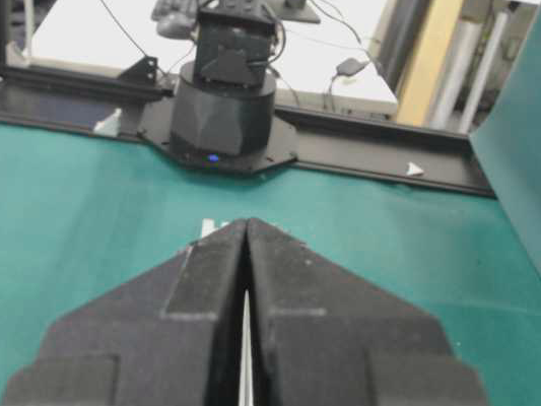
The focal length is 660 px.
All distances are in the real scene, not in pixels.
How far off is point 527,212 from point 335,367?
73.9 centimetres

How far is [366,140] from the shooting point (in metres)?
0.955

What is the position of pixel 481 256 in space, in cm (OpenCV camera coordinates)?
(23.3, 5.9, 73.6)

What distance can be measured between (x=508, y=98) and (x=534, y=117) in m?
0.085

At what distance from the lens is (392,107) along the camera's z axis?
1143 mm

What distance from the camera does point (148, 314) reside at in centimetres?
8.5

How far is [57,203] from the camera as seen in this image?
2.173 ft

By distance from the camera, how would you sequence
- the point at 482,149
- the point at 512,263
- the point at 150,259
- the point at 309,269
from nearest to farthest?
the point at 309,269 → the point at 150,259 → the point at 512,263 → the point at 482,149

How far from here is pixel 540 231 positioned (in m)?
0.722

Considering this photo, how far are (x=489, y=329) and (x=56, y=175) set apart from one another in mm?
470

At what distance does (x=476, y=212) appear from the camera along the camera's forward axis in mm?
824

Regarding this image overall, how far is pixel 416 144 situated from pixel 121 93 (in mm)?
431

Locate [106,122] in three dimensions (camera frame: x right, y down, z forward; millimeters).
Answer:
(-206, -101, 819)

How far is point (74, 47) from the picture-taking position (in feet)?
3.502

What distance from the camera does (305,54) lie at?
4.156ft

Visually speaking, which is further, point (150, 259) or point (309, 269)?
point (150, 259)

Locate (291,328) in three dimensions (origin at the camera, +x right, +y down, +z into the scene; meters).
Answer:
(0.003, 0.015, 0.081)

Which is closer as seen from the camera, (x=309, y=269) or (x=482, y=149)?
(x=309, y=269)

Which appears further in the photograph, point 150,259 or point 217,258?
point 150,259

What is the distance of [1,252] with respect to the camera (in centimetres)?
57.9

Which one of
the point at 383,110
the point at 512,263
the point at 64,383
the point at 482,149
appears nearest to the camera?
the point at 64,383

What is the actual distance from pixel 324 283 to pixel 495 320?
585mm

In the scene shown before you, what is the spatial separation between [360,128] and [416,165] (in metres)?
0.105
